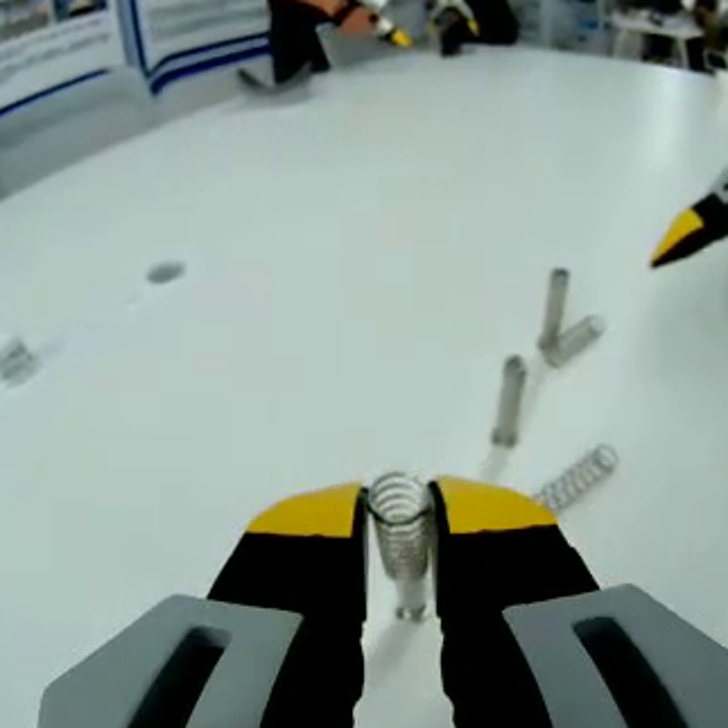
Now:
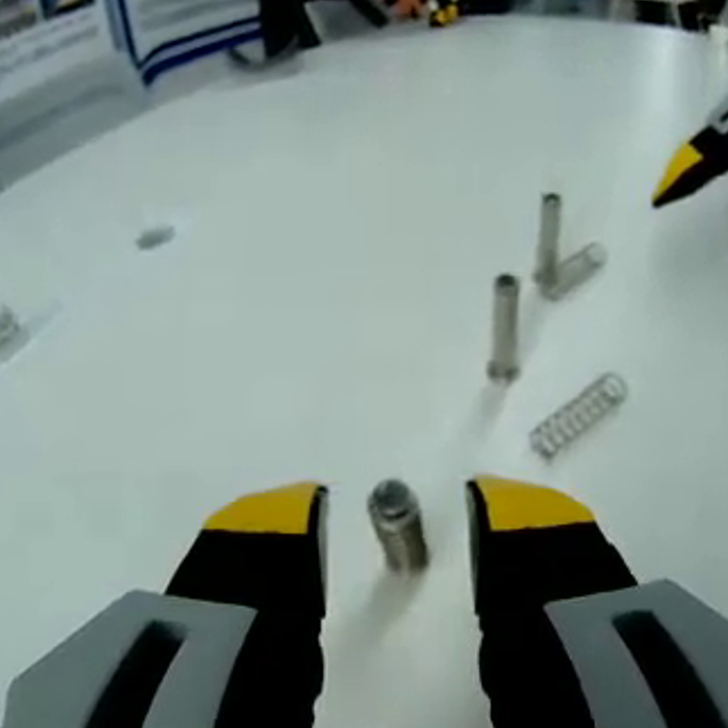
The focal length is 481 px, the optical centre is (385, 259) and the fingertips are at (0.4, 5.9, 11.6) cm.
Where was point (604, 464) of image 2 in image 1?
[595, 529]
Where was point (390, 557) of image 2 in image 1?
[400, 602]
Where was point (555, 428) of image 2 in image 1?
[550, 495]
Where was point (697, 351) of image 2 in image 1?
[685, 421]
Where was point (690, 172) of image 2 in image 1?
[690, 238]
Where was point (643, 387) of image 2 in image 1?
[633, 457]
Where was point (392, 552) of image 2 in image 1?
[402, 597]
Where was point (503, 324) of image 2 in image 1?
[509, 399]
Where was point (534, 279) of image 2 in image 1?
[539, 347]
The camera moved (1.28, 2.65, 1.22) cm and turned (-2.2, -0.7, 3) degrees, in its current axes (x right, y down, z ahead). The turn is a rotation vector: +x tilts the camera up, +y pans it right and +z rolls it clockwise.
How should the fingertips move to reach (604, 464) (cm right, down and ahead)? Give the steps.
Same point in image 1: (595, 529)
Lens distortion: too large to triangulate
Depth ≈ 18.1 cm
Right of the camera ≈ 9.6 cm
Down from the camera ≈ 8.9 cm
Offset = (right, down, depth) - fingertips = (9.6, 8.9, 18.1) - (0.4, 5.9, 11.6) = (9.2, 3.0, 6.5) cm
Would the fingertips close on that exact spot? no
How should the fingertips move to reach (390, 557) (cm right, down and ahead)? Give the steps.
Same point in image 1: (400, 602)
Lens distortion: too large to triangulate
Depth ≈ 14.8 cm
Right of the camera ≈ 0.2 cm
Down from the camera ≈ 10.6 cm
Offset = (right, down, depth) - fingertips = (0.2, 10.6, 14.8) - (0.4, 5.9, 11.6) = (-0.2, 4.7, 3.2) cm
Would the fingertips close on that exact spot? no
